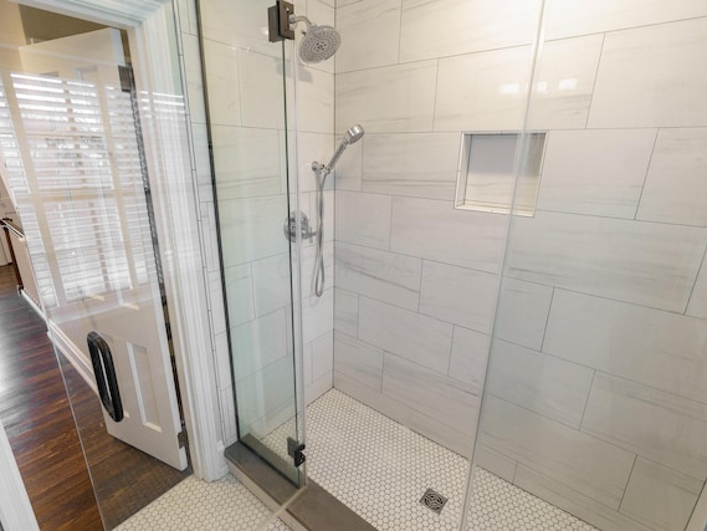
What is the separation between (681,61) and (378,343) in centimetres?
169

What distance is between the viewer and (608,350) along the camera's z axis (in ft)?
4.33

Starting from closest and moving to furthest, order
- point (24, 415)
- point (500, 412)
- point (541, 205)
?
1. point (541, 205)
2. point (500, 412)
3. point (24, 415)

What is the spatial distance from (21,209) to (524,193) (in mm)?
2142

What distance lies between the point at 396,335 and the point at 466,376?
0.42 m

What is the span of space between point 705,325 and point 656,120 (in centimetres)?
69

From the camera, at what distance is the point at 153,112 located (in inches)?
46.4

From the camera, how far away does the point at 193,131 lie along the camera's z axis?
1.26m

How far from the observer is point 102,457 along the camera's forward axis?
66.8 inches

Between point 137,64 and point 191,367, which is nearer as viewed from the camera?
point 137,64

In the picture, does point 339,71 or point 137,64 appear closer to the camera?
point 137,64

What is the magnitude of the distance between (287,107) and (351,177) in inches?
25.4

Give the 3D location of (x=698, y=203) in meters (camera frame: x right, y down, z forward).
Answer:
(1.09, -0.20, 1.08)

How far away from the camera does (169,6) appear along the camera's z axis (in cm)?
113

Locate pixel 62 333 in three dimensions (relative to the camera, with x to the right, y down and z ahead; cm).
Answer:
(-152, 36, 181)

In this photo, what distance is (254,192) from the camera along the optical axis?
4.67 feet

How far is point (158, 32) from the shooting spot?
3.67 ft

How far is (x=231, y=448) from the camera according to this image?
1694mm

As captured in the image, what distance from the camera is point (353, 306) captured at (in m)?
2.09

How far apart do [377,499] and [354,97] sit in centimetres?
195

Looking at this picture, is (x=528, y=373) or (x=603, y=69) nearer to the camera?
(x=603, y=69)

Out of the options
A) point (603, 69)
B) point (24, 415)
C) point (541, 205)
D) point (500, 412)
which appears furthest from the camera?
point (24, 415)

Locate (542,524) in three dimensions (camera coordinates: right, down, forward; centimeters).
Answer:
(83, 113, 150)
